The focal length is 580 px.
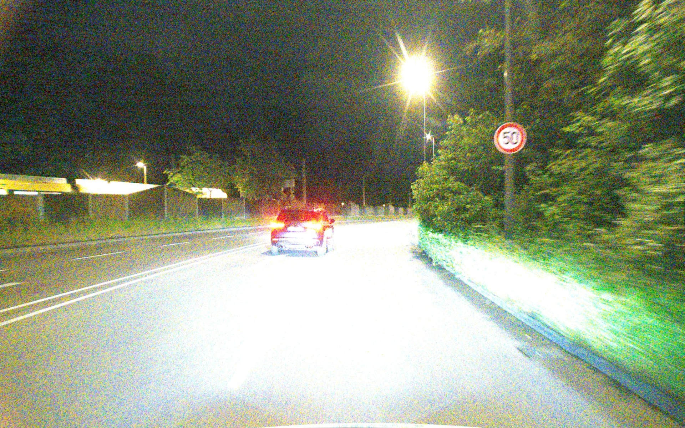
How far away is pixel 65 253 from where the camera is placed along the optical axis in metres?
18.6

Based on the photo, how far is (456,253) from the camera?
1464 centimetres

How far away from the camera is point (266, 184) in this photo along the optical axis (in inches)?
1985

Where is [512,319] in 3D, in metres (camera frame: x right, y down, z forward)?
(2.43, 1.53, 8.50)

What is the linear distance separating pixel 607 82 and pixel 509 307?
4065 millimetres

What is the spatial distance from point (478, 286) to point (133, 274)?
755cm

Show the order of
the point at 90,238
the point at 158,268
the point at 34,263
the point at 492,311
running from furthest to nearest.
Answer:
1. the point at 90,238
2. the point at 34,263
3. the point at 158,268
4. the point at 492,311

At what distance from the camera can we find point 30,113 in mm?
50561

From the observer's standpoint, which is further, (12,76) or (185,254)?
(12,76)

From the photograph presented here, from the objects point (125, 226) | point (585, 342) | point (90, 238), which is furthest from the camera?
point (125, 226)

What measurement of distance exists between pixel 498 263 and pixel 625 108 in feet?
10.1

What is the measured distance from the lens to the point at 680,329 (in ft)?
15.2

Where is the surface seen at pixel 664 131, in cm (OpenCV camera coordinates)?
(462, -109, 840)

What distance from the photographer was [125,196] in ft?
106

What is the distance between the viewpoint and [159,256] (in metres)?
18.1

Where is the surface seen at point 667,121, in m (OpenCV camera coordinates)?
(4.54, -1.20, 8.18)

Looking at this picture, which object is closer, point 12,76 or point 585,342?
point 585,342

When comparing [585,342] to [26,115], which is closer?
[585,342]

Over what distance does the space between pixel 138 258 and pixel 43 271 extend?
3.78 meters

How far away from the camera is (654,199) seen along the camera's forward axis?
569cm

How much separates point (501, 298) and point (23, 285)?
29.6 feet

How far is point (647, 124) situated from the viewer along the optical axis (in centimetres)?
822

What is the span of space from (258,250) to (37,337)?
46.5 feet
